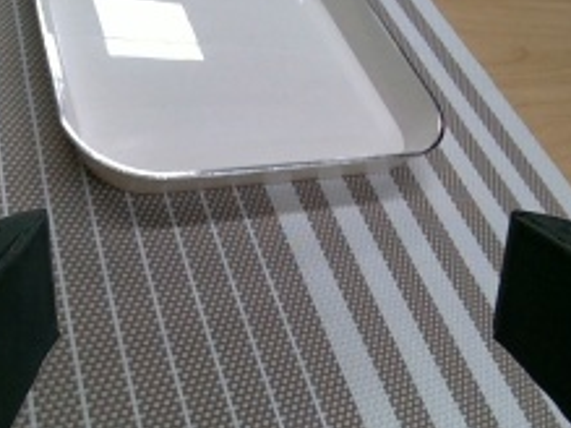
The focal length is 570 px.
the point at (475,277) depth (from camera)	21.5 cm
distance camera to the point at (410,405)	17.6 cm
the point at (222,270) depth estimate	17.9 cm
